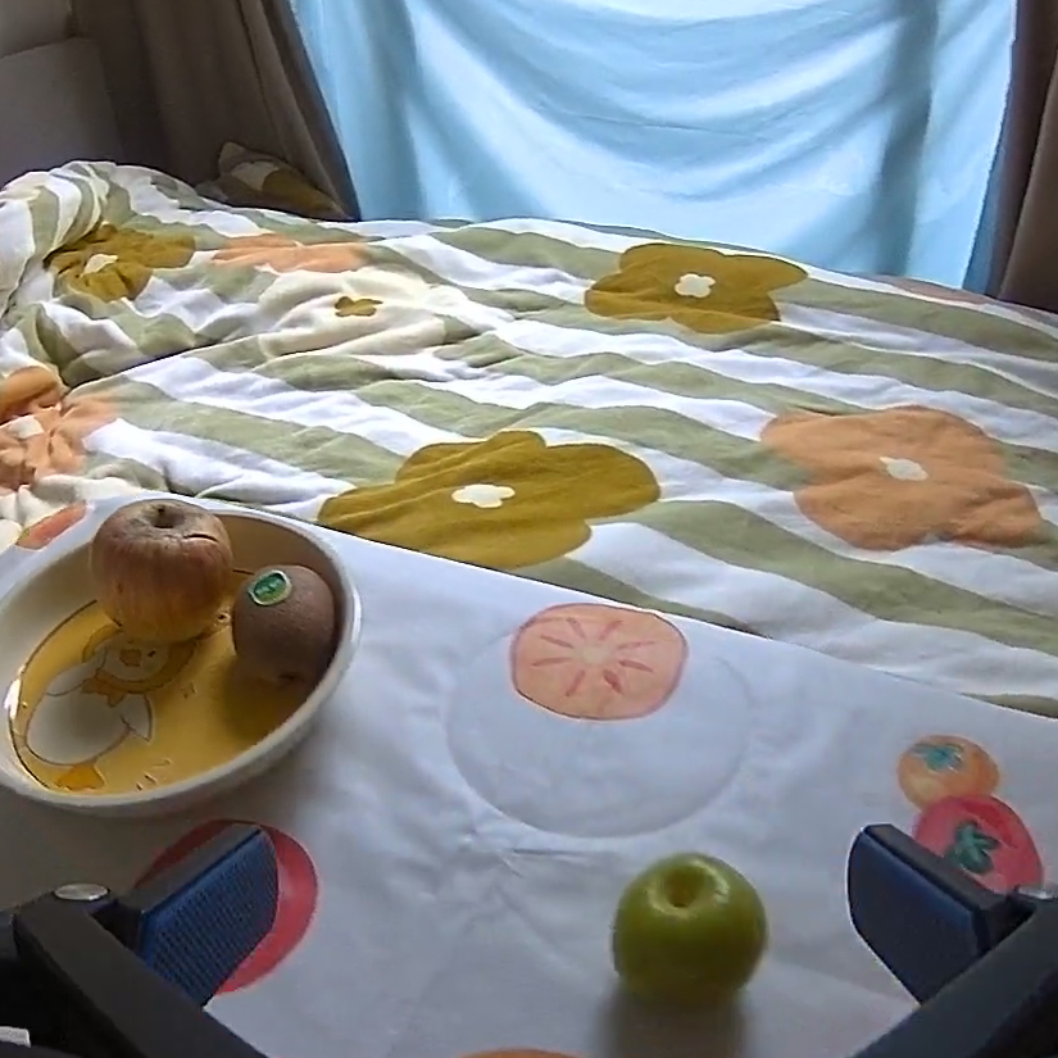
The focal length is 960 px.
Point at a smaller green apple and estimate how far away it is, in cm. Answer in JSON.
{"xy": [688, 923], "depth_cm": 29.1}
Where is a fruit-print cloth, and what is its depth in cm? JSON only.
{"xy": [467, 814], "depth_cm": 38.2}
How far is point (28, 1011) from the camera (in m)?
0.078
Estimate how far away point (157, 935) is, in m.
0.095
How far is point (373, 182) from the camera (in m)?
1.730
